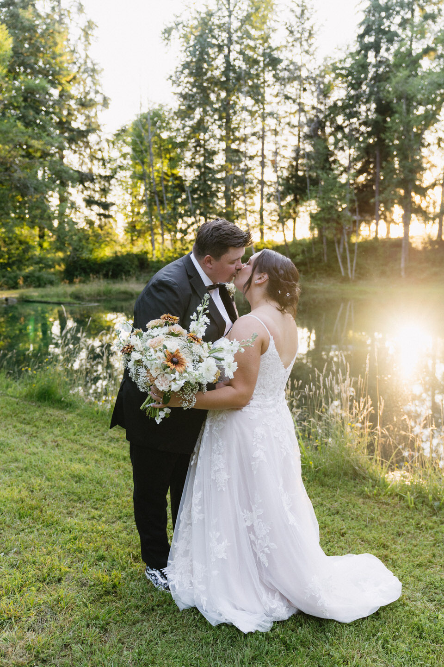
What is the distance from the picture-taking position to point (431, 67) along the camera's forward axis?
2206cm

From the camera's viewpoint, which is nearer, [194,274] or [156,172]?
[194,274]

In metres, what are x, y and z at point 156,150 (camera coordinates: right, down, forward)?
(-4.02, -11.17, 28.31)

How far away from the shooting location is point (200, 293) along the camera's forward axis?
2.93 metres

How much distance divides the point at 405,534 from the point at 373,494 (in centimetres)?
72

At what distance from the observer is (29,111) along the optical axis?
63.5 ft

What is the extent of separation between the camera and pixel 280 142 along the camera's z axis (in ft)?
83.3

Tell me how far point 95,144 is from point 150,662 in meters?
32.6

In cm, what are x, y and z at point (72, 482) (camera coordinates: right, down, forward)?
(-149, 149, 463)

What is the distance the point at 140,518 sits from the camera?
3.09 m

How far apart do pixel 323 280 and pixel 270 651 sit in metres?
25.2

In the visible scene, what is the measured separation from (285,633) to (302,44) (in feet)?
91.6

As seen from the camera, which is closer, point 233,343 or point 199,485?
point 233,343

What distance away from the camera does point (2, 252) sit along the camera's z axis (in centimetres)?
2423

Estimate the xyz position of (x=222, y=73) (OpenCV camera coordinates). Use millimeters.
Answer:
(11, -12574, 22453)

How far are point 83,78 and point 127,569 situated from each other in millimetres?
31723

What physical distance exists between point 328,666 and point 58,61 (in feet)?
82.1

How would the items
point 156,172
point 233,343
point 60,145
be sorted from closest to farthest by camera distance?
point 233,343 < point 60,145 < point 156,172

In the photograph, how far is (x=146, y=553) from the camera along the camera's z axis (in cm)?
314

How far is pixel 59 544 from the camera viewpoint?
140 inches

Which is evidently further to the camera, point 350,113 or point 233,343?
point 350,113

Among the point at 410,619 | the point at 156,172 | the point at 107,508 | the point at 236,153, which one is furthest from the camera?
the point at 156,172

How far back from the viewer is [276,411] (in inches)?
117
